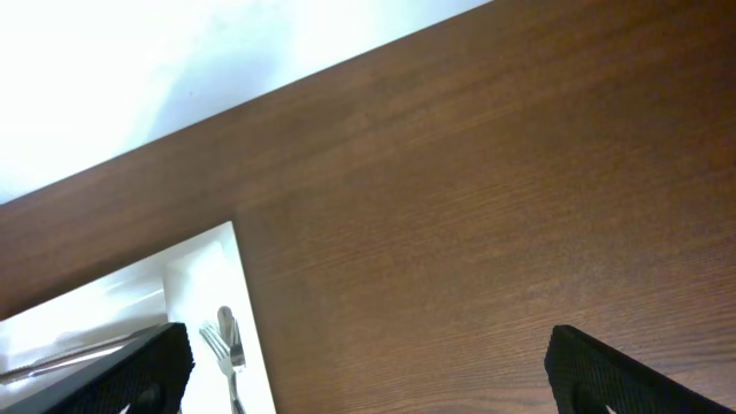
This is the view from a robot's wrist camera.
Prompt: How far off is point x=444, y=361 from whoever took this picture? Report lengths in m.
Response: 0.350 m.

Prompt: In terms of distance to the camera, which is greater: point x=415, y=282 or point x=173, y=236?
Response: Point x=173, y=236.

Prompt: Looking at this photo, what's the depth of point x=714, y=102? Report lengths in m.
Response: 0.347 m.

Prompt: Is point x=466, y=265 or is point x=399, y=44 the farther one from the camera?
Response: Point x=399, y=44.

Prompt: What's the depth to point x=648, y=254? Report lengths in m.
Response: 0.329 m.

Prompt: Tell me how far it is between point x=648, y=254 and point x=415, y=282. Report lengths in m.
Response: 0.209 m.

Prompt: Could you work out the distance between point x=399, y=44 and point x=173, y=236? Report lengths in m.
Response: 0.373 m.

